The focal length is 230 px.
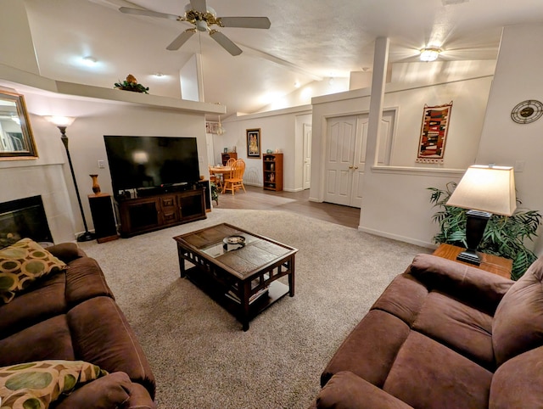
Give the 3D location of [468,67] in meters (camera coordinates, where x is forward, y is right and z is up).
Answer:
(3.46, 2.93, 2.04)

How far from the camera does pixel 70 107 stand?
3.25m

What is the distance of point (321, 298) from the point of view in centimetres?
212

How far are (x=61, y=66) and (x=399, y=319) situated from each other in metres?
5.86

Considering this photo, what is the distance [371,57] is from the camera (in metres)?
3.95

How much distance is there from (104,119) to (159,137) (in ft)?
2.71

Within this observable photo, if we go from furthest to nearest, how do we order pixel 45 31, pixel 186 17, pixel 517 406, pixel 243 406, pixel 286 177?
1. pixel 286 177
2. pixel 45 31
3. pixel 186 17
4. pixel 243 406
5. pixel 517 406

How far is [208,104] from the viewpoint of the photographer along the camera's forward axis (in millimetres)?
4215

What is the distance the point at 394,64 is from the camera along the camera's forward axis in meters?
4.10

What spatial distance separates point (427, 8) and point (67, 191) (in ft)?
16.2

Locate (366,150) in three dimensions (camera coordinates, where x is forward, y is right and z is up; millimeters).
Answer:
(3504, 1439, 812)

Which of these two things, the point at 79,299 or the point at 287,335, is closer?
the point at 79,299

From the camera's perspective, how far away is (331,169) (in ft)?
17.5

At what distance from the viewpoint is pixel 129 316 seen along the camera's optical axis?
1.91m

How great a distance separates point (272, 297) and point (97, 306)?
1251mm

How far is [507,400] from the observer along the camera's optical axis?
697mm

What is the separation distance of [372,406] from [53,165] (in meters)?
4.19

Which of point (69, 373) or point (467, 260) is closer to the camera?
point (69, 373)

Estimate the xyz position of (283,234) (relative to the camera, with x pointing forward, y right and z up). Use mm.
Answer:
(3564, 189, -462)

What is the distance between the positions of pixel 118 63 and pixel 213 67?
178cm

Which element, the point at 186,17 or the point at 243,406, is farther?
the point at 186,17

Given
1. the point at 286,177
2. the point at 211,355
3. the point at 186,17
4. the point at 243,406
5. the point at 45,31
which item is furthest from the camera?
the point at 286,177

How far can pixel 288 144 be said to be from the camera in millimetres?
6598
